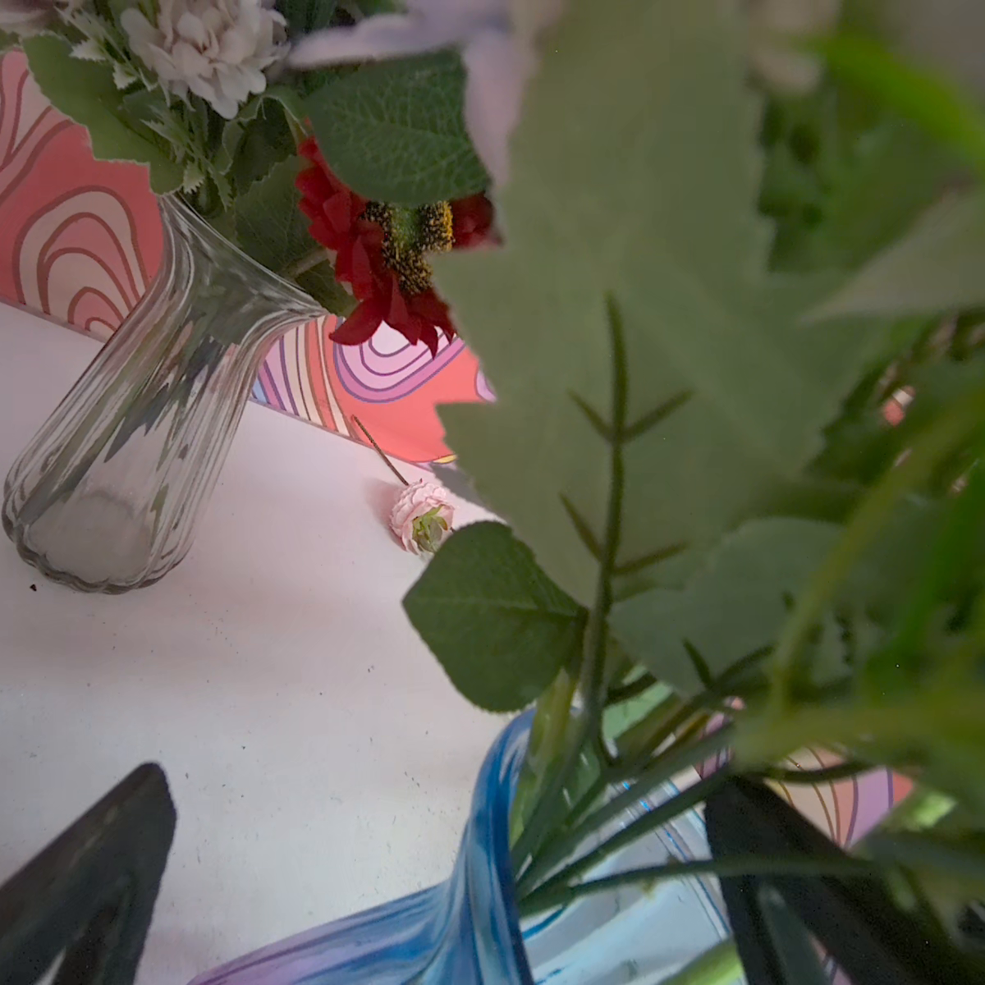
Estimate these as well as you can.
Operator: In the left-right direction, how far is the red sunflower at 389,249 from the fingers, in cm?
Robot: left: 1.6
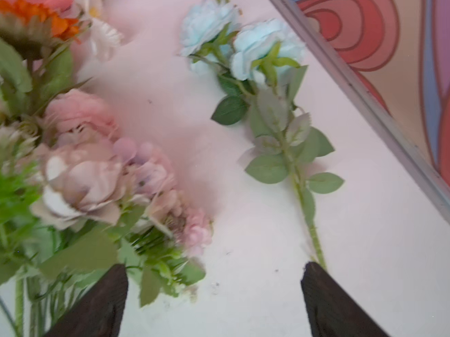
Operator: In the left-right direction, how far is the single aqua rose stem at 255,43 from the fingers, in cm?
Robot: right: 3.7
